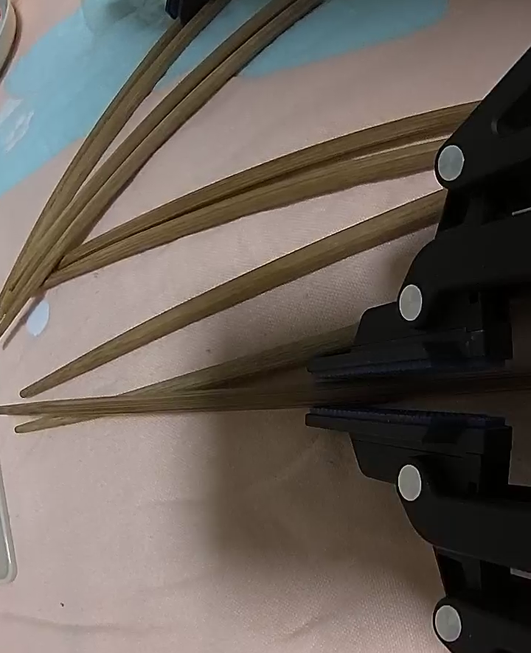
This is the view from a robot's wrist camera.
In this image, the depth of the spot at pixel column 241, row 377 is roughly 6 inches.
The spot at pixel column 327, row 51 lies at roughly 6 inches from the camera.
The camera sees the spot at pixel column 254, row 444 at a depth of 5 inches.
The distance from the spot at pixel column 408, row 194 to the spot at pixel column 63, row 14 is 14 inches.
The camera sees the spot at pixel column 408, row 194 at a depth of 5 inches.
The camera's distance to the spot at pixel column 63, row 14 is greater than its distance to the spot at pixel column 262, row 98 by 5 inches.
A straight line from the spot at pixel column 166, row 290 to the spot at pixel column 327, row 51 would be 5 inches long.
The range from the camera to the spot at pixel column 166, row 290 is 7 inches.
